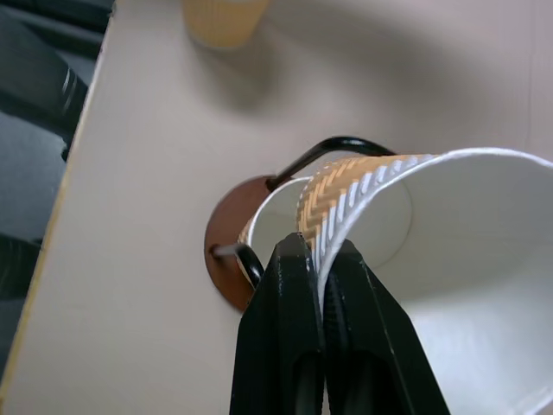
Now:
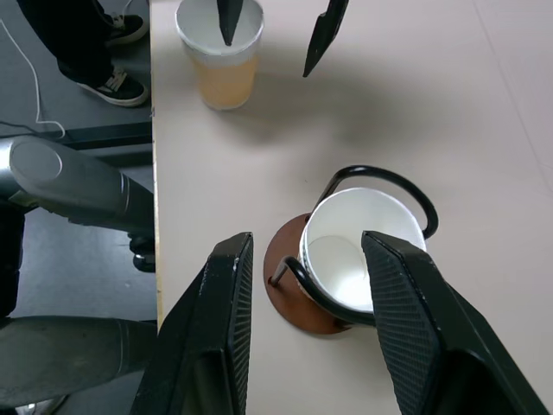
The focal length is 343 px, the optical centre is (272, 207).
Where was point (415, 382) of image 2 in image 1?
on the gripper
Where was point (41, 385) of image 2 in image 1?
out of view
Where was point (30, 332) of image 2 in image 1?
out of view
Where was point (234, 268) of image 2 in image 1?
on the gripper
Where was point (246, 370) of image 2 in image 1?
on the gripper
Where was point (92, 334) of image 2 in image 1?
out of view
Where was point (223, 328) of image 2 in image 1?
on the gripper
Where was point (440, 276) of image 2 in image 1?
on the gripper
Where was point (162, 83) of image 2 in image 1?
out of view
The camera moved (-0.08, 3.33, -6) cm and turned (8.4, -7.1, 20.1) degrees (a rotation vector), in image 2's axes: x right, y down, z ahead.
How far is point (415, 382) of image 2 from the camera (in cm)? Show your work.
In image 1: it moves with the camera, so can't triangulate
Estimated depth ≈ 6.8 cm
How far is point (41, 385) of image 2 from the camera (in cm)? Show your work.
In image 1: out of view, so can't triangulate
Estimated depth ≈ 36.4 cm
